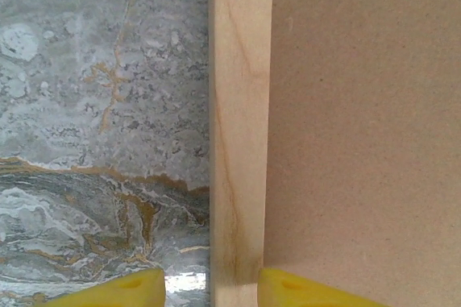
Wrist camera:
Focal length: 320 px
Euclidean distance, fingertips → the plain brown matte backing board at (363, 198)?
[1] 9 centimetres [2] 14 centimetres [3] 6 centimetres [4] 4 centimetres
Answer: [3]
